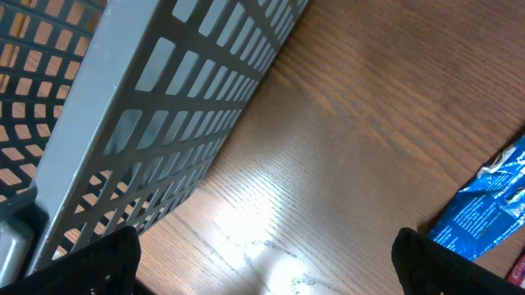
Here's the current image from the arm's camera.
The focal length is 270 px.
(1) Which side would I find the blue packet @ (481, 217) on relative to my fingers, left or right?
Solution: Going by the photo, right.
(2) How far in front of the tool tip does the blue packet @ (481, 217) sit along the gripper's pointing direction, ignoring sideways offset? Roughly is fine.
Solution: 6 inches ahead.
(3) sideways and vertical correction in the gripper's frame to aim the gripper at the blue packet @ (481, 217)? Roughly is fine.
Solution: It's 9 inches right and 5 inches down in the gripper's frame.
